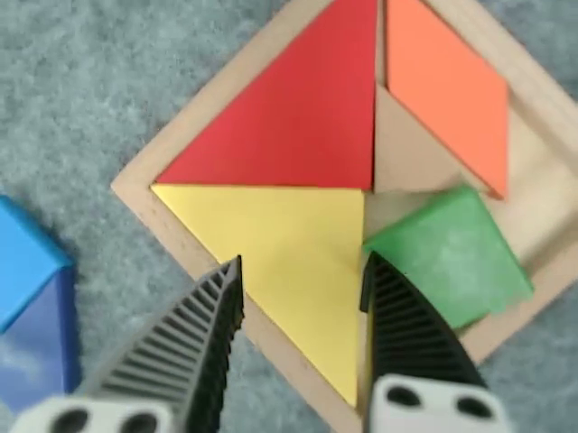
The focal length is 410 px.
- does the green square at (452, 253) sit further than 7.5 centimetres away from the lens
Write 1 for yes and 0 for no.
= 1
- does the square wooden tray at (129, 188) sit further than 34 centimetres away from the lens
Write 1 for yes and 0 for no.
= 0
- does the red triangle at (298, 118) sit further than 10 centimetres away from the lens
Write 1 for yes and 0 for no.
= 1
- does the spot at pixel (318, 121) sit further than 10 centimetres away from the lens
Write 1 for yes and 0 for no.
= 1
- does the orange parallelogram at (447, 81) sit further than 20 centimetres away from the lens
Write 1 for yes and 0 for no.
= 0
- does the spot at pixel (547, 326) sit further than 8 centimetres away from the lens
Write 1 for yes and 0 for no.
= 1
